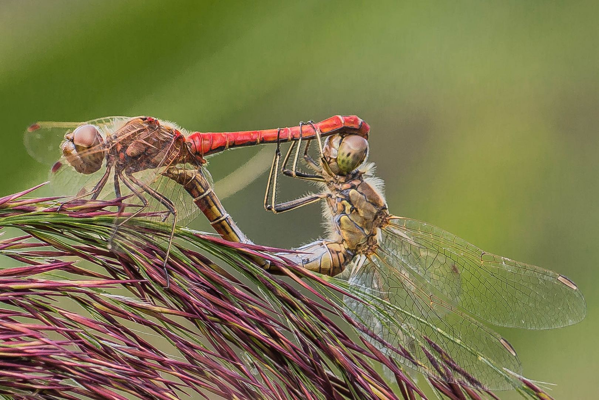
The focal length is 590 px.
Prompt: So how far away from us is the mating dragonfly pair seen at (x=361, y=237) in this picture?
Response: 7.6 cm.

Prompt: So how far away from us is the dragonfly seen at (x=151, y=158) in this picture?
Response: 6.5 cm.

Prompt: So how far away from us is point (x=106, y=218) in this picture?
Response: 5.3 cm.

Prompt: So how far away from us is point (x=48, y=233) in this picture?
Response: 5.4 cm.

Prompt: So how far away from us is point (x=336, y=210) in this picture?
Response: 7.6 cm.

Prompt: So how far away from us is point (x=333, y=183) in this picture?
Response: 7.6 cm.

